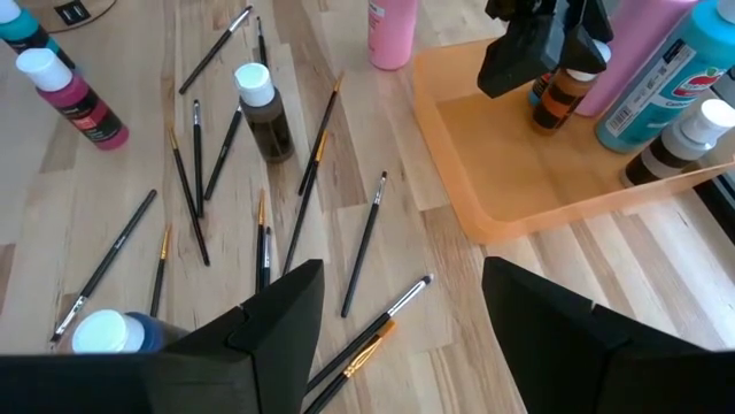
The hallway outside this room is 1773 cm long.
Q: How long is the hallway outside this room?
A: The hallway is 1773 cm long.
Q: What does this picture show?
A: It shows many thin paintbrushes and several paint bottles on a striped wooden surface, with an orange tray at the upper right and dark gripper jaws at the edge.
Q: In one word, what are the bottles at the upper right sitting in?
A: Tray
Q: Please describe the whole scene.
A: Dark-handled paintbrushes lie scattered across a wooden surface among bottles in colors such as pink, brown and blue. An orange tray at the upper right holds more bottles, and a black mechanical part hangs over it. Black gripper jaws fill the bottom corners of the view.
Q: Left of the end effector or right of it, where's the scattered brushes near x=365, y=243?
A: left
